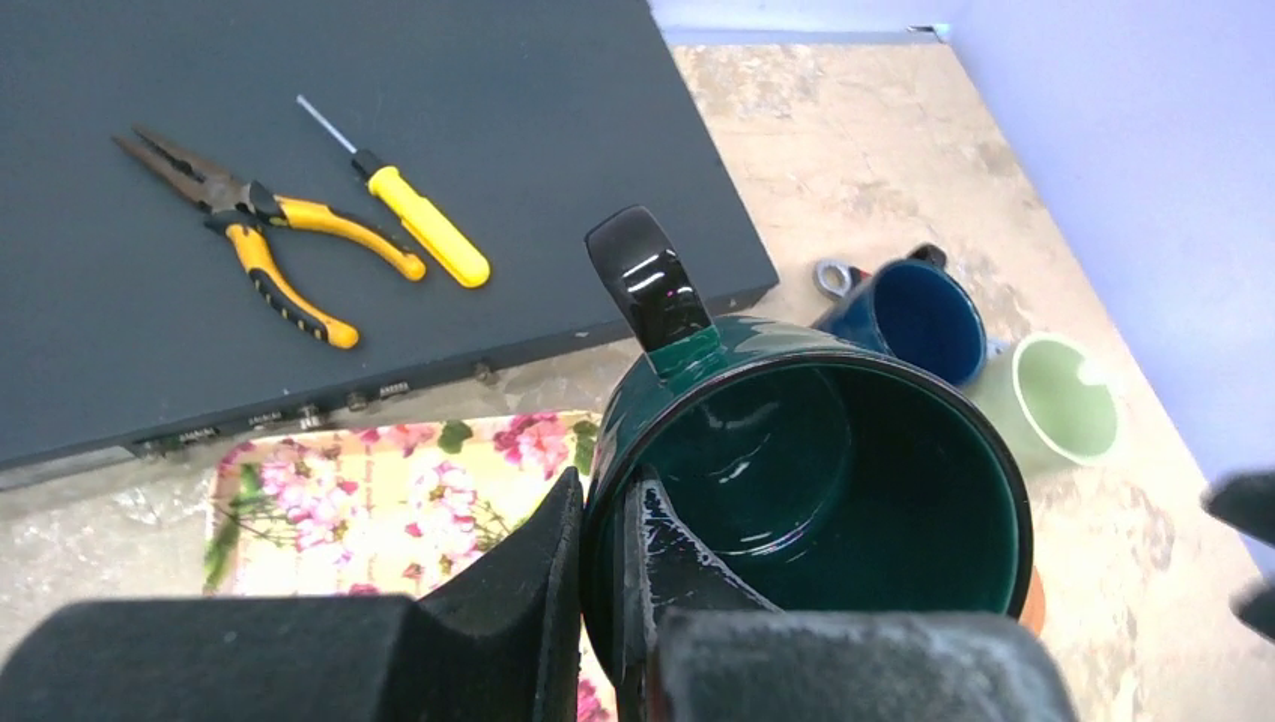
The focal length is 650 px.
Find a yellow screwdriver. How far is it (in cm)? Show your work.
Position in the image: (427, 224)
Endpoints: (301, 96), (483, 282)
Apparent size = sqrt((483 - 301)^2 + (282 - 96)^2) = 260 px
Real size ≈ 14.9 cm
Depth = focal length * real size / apparent size = 650 * 14.9 / 260 = 37.2 cm
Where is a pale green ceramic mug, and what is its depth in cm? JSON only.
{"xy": [1042, 394], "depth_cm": 45.3}
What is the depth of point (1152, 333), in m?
0.609
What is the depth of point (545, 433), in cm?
38.3
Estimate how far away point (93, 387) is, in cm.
28.4
